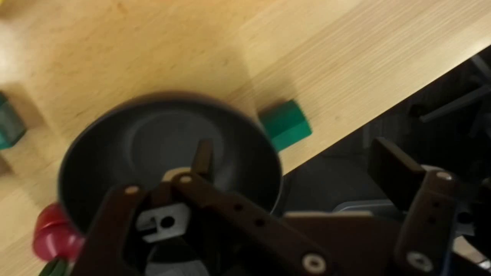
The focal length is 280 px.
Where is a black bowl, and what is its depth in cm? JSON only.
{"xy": [139, 143], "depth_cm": 26.4}
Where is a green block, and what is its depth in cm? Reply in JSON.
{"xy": [284, 121], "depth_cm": 25.4}
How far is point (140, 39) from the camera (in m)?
0.220
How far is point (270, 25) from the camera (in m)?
0.237
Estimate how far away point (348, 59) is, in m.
0.270
